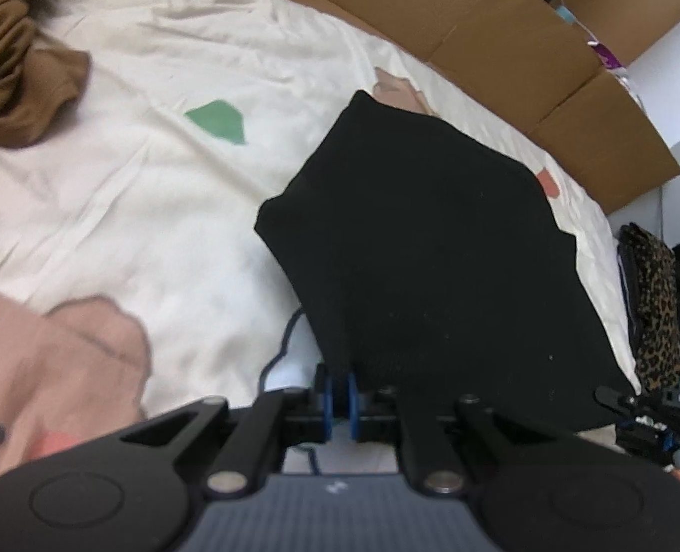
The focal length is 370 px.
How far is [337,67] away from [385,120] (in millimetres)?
89

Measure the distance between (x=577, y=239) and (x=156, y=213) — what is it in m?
0.486

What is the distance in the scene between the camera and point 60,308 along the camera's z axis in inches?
4.94

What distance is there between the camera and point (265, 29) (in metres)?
0.282

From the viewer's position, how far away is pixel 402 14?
428mm

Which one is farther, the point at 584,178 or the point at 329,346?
the point at 584,178

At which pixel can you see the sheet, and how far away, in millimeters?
(90, 194), 154 millimeters

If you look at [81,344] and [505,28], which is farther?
[505,28]

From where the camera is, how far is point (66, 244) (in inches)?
5.44

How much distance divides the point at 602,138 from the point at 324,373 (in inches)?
23.27

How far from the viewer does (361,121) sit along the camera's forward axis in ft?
0.850

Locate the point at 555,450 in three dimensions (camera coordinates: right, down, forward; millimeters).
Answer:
(44, 36, 60)

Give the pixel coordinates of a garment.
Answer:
[435,254]

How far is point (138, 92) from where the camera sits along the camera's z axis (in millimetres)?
192

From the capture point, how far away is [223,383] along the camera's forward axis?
0.156 meters

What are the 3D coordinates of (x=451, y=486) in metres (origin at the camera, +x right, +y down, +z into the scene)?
(0.020, 0.037, 0.055)

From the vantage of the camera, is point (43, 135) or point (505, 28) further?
point (505, 28)

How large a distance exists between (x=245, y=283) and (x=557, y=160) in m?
0.558

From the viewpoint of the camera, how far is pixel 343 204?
0.209 metres
